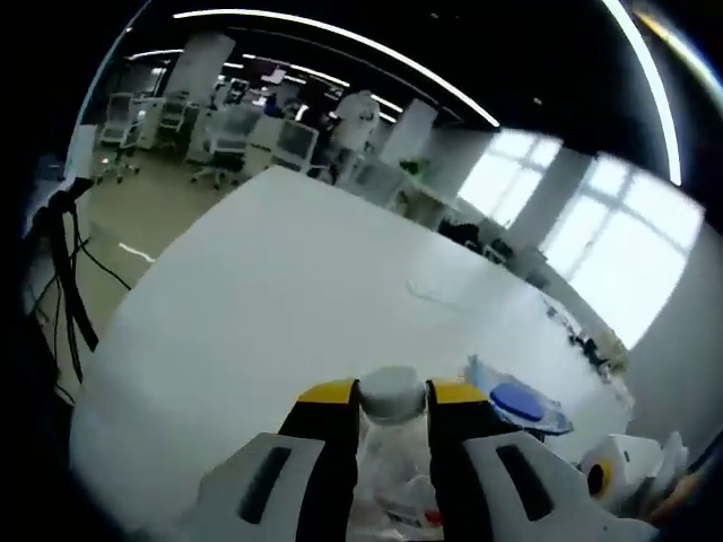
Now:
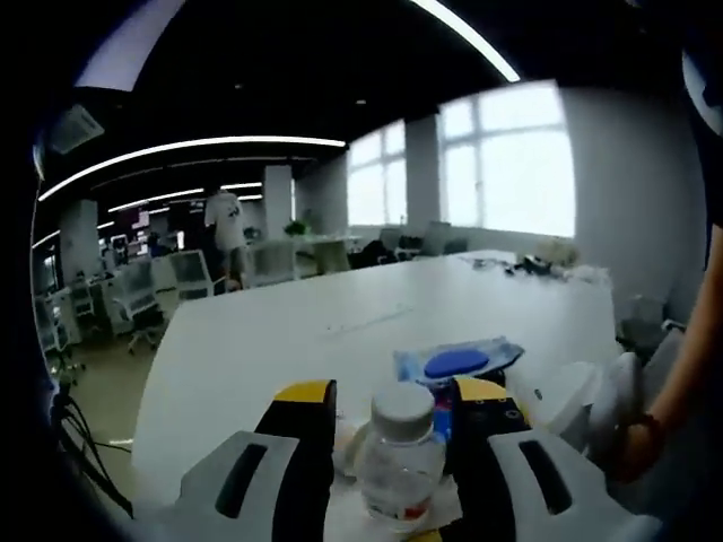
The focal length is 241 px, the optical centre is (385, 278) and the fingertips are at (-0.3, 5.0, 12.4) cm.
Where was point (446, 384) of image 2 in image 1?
[505, 420]
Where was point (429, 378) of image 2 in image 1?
[494, 404]
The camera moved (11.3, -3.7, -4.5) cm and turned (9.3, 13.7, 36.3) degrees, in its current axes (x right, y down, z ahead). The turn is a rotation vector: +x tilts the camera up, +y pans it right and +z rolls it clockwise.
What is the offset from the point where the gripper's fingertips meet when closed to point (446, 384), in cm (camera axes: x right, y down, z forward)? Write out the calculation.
In image 1: (505, 420)
Lens distortion: too large to triangulate
Depth by eye: about 32.6 cm
Right of the camera: about 9.0 cm
Down from the camera: about 15.7 cm
Offset = (right, down, depth) - fingertips = (9.0, 15.7, 32.6) - (-0.3, 5.0, 12.4) = (9.3, 10.7, 20.2) cm
Is that point where the fingertips would close? no
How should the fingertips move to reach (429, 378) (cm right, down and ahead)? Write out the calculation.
In image 1: (494, 404)
Lens distortion: too large to triangulate
Depth by eye: about 35.7 cm
Right of the camera: about 7.0 cm
Down from the camera: about 16.0 cm
Offset = (right, down, depth) - fingertips = (7.0, 16.0, 35.7) - (-0.3, 5.0, 12.4) = (7.3, 11.0, 23.3) cm
Is that point where the fingertips would close? no
